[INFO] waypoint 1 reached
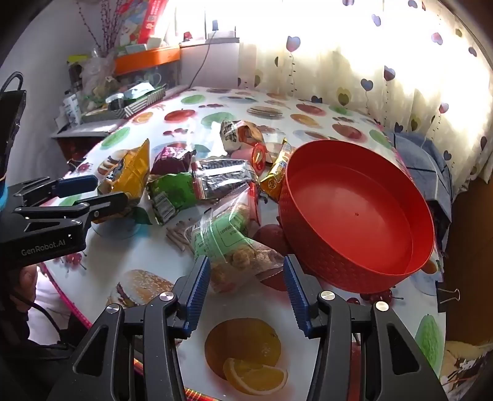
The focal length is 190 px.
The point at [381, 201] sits 24.4 centimeters from the camera.
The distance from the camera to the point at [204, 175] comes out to 21.5 centimeters.
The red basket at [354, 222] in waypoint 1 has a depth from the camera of 21.6 centimeters.
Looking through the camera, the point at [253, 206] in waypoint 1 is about 18.3 centimeters away.
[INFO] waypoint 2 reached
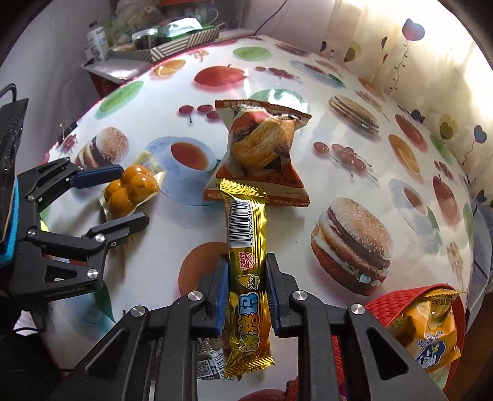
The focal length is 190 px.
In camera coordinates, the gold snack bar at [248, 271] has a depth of 10.6 centimeters.
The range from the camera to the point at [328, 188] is 17.4 centimeters.
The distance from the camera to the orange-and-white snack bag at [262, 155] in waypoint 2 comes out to 13.5 centimeters.
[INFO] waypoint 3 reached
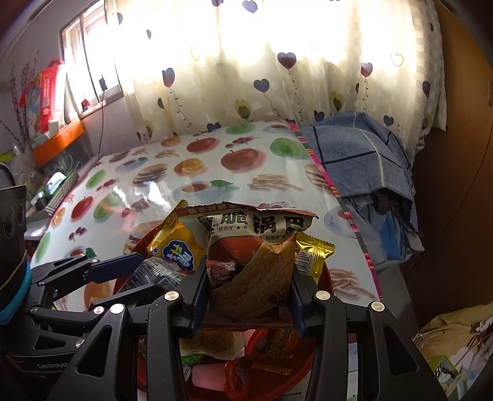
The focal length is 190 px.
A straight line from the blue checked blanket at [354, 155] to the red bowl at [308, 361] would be 49.7 centimeters long.
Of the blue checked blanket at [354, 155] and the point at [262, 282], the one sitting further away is the blue checked blanket at [354, 155].
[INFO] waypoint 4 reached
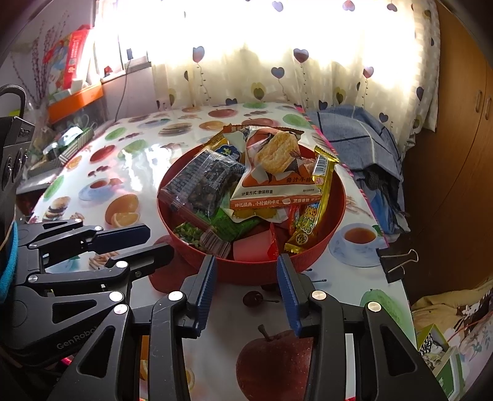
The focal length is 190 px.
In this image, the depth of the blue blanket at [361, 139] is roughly 49.4 centimeters.
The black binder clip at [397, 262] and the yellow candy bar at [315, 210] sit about 13.9 centimeters from each other.
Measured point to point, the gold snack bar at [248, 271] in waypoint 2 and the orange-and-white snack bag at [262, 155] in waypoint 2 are 8.2 centimeters apart.
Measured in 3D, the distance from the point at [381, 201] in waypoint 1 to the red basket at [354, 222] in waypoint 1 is 8.5 centimeters.
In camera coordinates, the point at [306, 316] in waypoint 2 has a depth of 6.4 centimeters.
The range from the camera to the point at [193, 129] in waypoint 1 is 37.1 centimeters.
